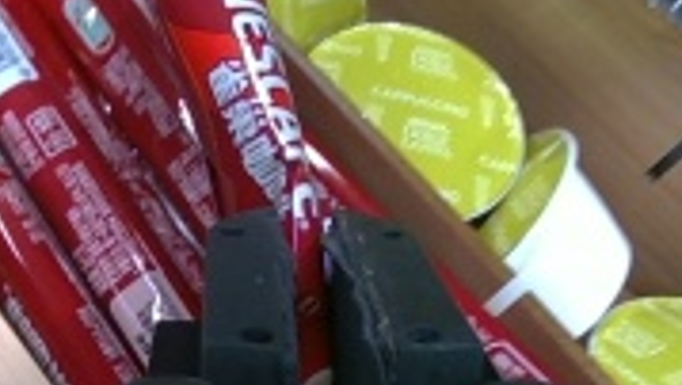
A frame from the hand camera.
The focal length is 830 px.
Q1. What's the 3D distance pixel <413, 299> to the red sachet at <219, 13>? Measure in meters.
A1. About 0.051 m, straight-line.

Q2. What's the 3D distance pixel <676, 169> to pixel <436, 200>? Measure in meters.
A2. About 0.073 m, straight-line.

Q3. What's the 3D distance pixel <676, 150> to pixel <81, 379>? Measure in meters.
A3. About 0.137 m, straight-line.

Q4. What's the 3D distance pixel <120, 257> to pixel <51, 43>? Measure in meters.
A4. About 0.050 m, straight-line.

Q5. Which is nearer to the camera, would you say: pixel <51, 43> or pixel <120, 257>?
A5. The closer one is pixel <120, 257>.

